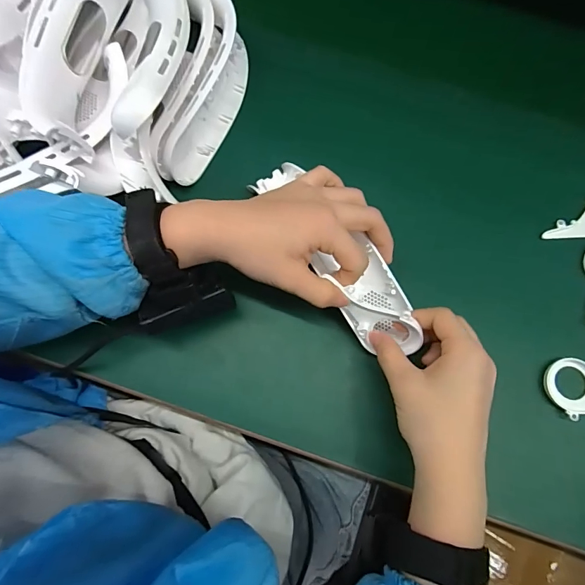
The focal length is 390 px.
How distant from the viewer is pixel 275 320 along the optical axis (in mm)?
346

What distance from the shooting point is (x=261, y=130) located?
17.49 inches

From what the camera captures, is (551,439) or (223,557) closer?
(223,557)

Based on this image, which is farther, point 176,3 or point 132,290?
point 176,3

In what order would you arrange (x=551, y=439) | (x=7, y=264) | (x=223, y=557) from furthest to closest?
(x=551, y=439) > (x=7, y=264) > (x=223, y=557)

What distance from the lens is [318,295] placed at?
280 millimetres

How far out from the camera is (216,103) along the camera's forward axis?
0.396 metres

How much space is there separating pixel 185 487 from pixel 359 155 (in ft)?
1.257

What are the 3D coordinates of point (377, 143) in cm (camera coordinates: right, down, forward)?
(9.4, -16.5, 43.3)

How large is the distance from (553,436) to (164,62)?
44.5cm

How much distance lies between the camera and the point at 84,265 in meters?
0.258

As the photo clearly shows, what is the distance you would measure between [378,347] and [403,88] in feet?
0.972

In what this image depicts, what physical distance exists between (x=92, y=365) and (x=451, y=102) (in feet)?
1.432

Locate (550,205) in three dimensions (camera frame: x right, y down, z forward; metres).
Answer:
(0.249, -0.084, 0.369)

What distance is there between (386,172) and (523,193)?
0.451ft

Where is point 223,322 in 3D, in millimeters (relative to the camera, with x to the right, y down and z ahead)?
(-60, 26, 347)

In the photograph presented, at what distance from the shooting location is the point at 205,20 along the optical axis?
36.8 centimetres

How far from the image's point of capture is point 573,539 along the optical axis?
0.981 feet

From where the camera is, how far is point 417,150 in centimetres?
42.0

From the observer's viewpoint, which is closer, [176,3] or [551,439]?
[551,439]

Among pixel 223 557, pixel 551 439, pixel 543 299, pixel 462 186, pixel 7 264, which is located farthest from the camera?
pixel 462 186

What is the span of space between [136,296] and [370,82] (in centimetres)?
33.8

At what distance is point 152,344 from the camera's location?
13.49 inches
